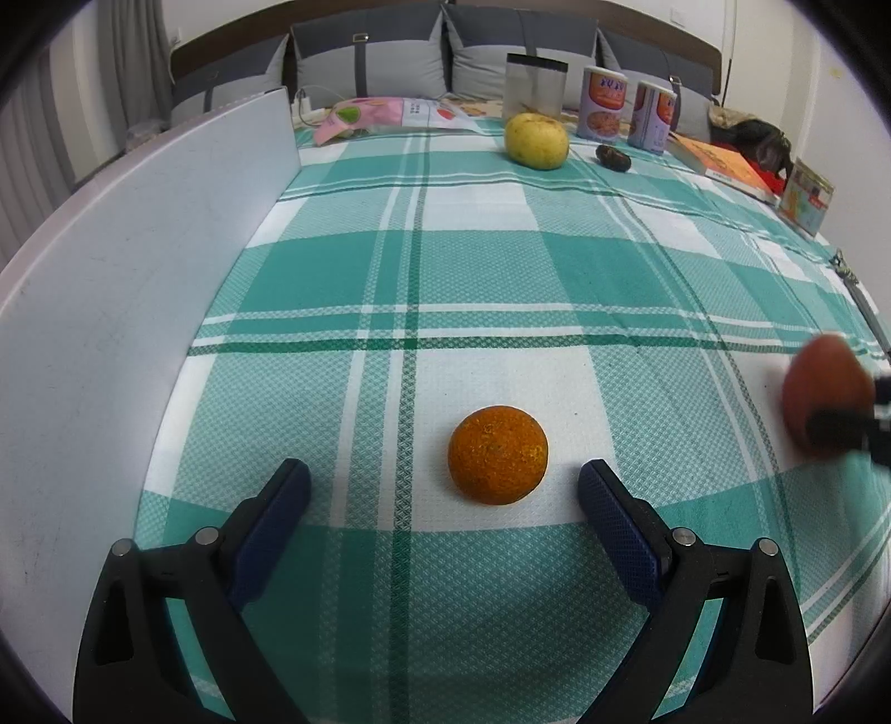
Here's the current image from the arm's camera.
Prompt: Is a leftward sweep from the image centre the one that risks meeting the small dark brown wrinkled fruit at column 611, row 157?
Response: no

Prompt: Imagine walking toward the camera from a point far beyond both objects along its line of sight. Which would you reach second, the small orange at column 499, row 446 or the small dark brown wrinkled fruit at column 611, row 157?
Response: the small orange

